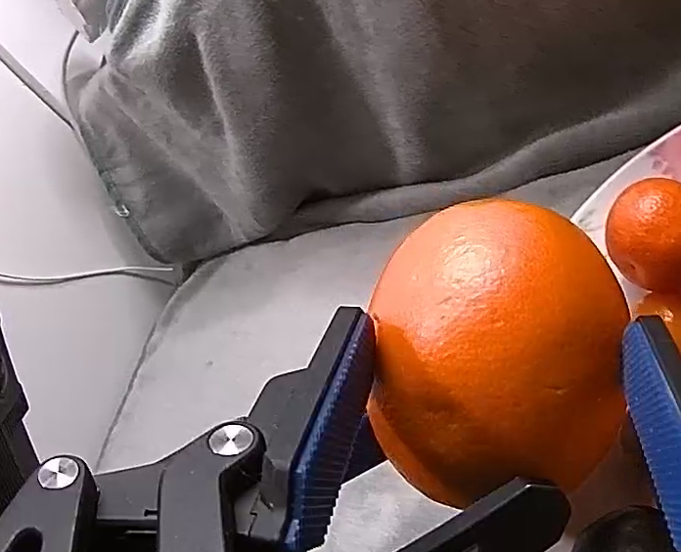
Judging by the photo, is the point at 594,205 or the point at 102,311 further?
the point at 102,311

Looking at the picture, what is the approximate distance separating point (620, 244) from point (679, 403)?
0.322 ft

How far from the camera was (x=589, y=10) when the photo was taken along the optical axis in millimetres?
198

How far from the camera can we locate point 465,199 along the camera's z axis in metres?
0.322

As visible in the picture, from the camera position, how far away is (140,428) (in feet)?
1.625

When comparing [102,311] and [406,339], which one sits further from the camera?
[102,311]

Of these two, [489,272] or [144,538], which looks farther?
[489,272]

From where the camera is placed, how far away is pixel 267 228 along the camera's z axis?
45.5cm

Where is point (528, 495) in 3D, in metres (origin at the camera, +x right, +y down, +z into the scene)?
(0.033, 0.043, 0.106)

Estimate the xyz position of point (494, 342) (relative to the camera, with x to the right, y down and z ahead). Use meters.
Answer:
(0.029, 0.013, 0.113)

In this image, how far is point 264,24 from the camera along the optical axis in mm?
284

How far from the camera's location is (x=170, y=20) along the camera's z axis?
31.2 cm

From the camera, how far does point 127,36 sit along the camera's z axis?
0.341 m

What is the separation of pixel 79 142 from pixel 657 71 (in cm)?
52.4

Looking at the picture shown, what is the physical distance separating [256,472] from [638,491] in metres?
0.116

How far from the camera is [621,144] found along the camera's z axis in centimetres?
24.7

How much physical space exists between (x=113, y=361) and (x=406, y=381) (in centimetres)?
50.9

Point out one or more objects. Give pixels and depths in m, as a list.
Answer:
- small mandarin (655, 236): 0.157 m
- large orange (488, 349): 0.114 m
